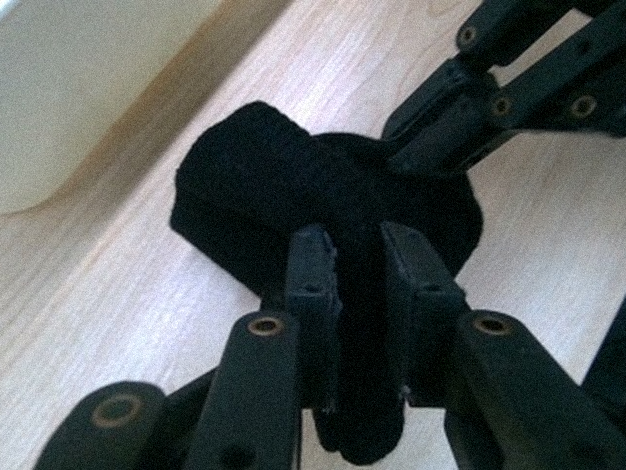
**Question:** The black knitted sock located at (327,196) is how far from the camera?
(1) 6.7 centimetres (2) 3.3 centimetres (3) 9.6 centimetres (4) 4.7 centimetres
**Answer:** (3) 9.6 centimetres

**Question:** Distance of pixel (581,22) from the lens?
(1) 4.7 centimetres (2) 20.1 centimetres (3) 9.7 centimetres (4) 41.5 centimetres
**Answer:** (2) 20.1 centimetres

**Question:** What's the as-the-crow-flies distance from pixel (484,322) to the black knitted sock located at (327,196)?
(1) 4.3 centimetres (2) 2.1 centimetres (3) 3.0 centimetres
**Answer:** (1) 4.3 centimetres

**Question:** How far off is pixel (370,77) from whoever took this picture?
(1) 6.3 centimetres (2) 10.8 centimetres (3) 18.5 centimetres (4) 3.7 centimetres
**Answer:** (3) 18.5 centimetres

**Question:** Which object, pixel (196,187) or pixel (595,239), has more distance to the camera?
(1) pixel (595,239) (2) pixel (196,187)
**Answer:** (1) pixel (595,239)

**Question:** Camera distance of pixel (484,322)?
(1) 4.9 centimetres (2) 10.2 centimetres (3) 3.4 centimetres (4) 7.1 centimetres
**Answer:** (4) 7.1 centimetres

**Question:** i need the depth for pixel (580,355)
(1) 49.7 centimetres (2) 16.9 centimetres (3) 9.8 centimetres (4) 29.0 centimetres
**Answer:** (2) 16.9 centimetres

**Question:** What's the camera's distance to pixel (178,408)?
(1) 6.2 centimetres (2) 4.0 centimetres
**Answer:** (1) 6.2 centimetres

